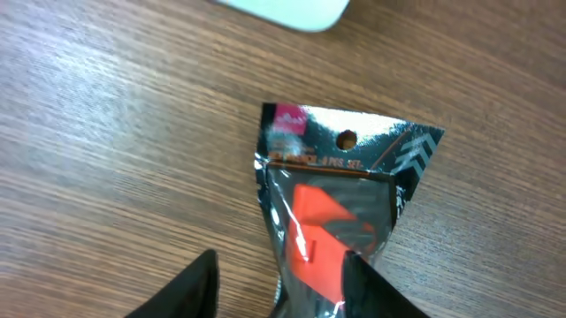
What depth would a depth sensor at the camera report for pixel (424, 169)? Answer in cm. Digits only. 15.0
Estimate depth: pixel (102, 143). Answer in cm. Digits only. 13.5
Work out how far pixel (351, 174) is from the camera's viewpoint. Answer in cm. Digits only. 13.3
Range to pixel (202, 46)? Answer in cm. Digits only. 13.7
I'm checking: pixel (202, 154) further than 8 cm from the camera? Yes.
